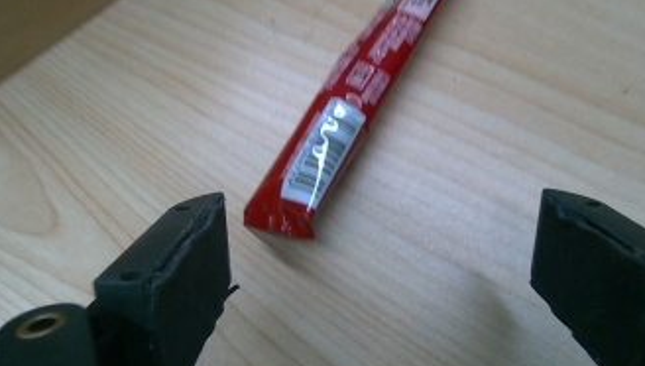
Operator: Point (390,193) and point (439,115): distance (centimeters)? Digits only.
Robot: 3.4
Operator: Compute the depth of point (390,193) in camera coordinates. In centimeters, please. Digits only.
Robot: 12.8
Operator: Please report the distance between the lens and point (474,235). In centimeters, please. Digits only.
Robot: 12.0
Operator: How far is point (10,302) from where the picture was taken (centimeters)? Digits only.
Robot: 11.9
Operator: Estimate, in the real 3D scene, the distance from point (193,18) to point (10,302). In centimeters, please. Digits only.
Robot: 11.3
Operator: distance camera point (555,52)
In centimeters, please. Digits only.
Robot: 15.1
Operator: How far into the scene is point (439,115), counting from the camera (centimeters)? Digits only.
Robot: 14.1
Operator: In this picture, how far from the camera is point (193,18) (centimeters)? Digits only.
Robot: 16.9
